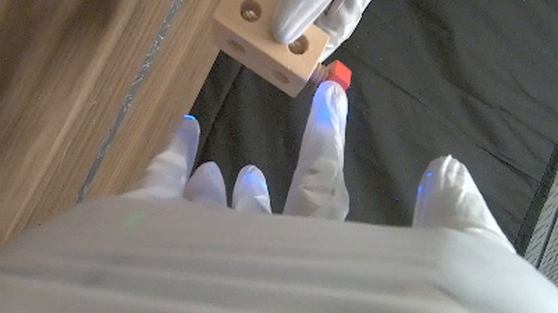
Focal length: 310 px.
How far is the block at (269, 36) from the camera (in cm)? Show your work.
Actual span: about 5.8 cm
Endpoints: (219, 3), (315, 67)
Apparent span = sqrt((315 - 219)^2 + (67 - 3)^2) = 115 px
Depth = focal length * actual span / apparent span = 310 * 5.8 / 115 = 15.6 cm
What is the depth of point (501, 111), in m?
0.73
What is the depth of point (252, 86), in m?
0.65
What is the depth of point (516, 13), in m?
0.75
